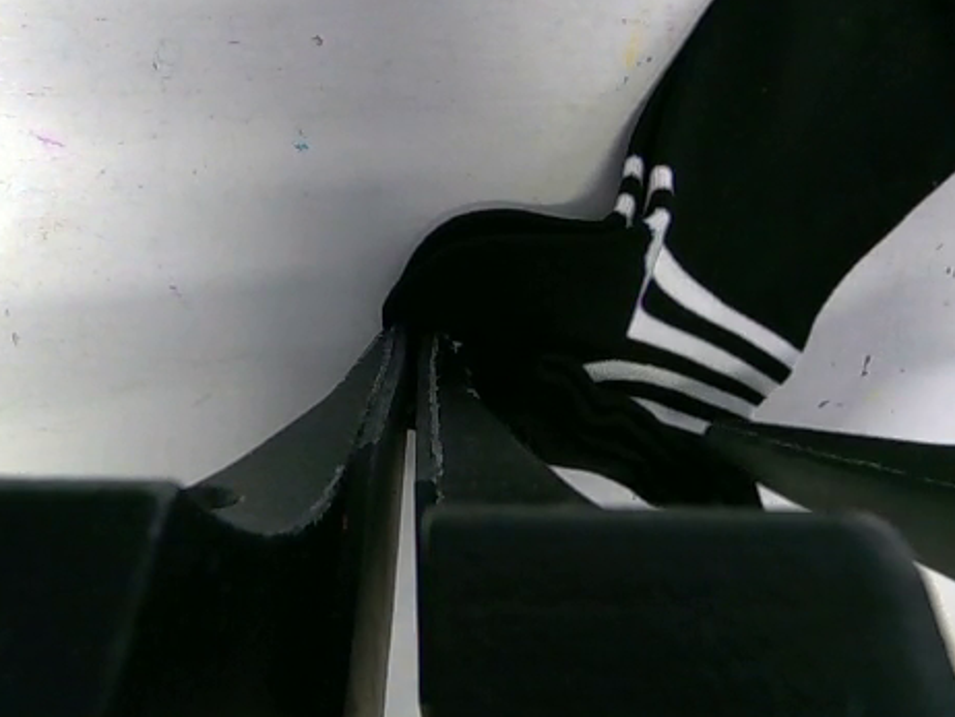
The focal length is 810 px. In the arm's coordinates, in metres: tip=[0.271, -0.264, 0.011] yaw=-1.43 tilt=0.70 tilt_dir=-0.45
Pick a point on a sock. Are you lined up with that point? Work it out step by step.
Sock: pixel (891, 19)
Where the gripper would land if it went straight down: (404, 339)
Gap right in the image ≈ 0.109 m
Gap up in the image ≈ 0.058 m
Image right, in the arm's axes = (cos(yaw), sin(yaw)) = (cos(-1.43), sin(-1.43)) = (0.140, -0.990)
Image up, in the arm's axes = (-sin(yaw), cos(yaw)) = (0.990, 0.140)
Move = gap right × image right + gap up × image up = 0.109 × (0.140, -0.990) + 0.058 × (0.990, 0.140) = (0.073, -0.100) m
New position = tip + move = (0.271, -0.264) + (0.073, -0.100) = (0.344, -0.364) m
Distance to move = √(0.073² + (-0.100)²) = 0.124 m
Lined up (within 0.02 m)? 0.124 ≥ 0.02, so no
